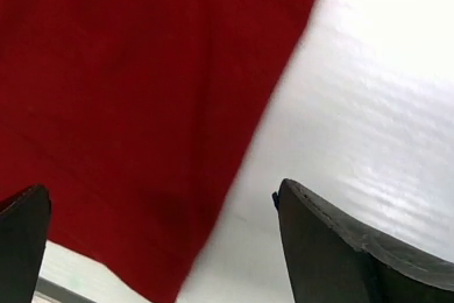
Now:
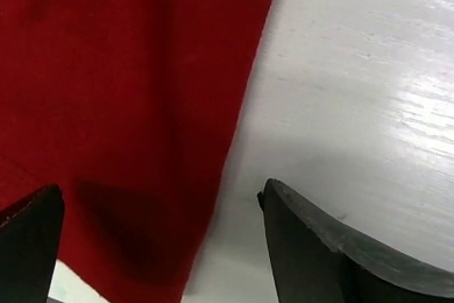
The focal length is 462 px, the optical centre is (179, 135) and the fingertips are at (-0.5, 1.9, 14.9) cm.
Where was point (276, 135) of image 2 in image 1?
[273, 165]
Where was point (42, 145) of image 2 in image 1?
[95, 159]
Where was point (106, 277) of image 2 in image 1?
[130, 267]
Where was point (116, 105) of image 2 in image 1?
[162, 137]
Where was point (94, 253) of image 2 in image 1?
[124, 246]
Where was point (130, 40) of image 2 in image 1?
[182, 93]
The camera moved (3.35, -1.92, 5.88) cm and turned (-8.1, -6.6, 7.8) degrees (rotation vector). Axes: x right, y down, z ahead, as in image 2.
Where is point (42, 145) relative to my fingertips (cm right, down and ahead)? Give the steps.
Same point in image 1: (95, 159)
Lens distortion: small
Corrected for the turn = (95, 159) rotated by (8.1, 6.6, -7.8) degrees = (148, 101)
Shift in x = 148 - 42 = 106 px
Pixels from centre = 148 - 179 = -31 px
Depth = (focal length · move right - pixels from centre · move ahead) / shift = (462 · 3.35 - (-31) · 5.88) / 106 = (1547.7 - (-182.28)) / 106 = 1729.98 / 106 = 16.3 cm
Right of the camera = (x - centre x) · depth / focal length = (42 - 179) · 16.3 / 462 = -4.8 cm
Down from the camera = (y - centre y) · depth / focal length = (145 - 135) · 16.3 / 462 = 0.4 cm
From the fingertips = (right, down, depth) - fingertips = (-4.8, 0.4, 16.3) - (-0.5, 1.9, 14.9) = (-4.3, -1.5, 1.4) cm
Between the fingers? no
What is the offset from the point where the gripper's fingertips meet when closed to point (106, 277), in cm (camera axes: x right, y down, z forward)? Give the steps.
Same point in image 1: (130, 267)
Lens distortion: small
Corrected for the turn = (130, 267) rotated by (8.1, 6.6, -7.8) degrees = (197, 200)
Shift in x = 197 - 106 = 91 px
Pixels from centre = 197 - 179 = 18 px
Depth = (focal length · move right - pixels from centre · move ahead) / shift = (462 · 3.35 - 18 · 5.88) / 91 = (1547.7 - 105.84) / 91 = 1441.86 / 91 = 15.8 cm
Right of the camera = (x - centre x) · depth / focal length = (106 - 179) · 15.8 / 462 = -2.5 cm
Down from the camera = (y - centre y) · depth / focal length = (277 - 135) · 15.8 / 462 = 4.9 cm
From the fingertips = (right, down, depth) - fingertips = (-2.5, 4.9, 15.8) - (-0.5, 1.9, 14.9) = (-2.0, 3.0, 0.9) cm
Between the fingers? no
